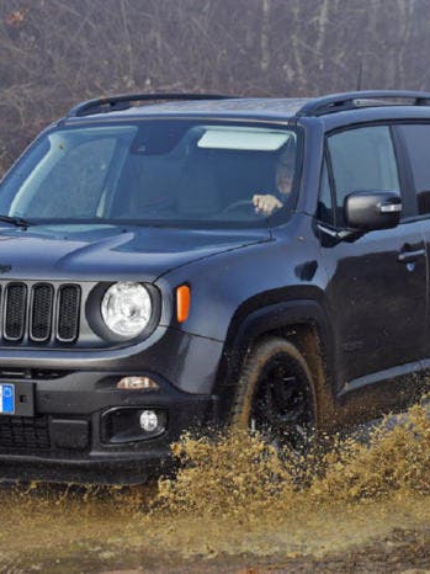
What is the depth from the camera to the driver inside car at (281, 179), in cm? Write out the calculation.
Edge pixels: (295, 148), (254, 211)
Actual span parallel to the image plane ≈ 35.4 cm
Span in pixels = sqrt((295 - 254)^2 + (211 - 148)^2) = 75 px
Focal length ≈ 1500 px
Depth = focal length * actual span / span in pixels = 1500 * 35.4 / 75 = 708.0 cm
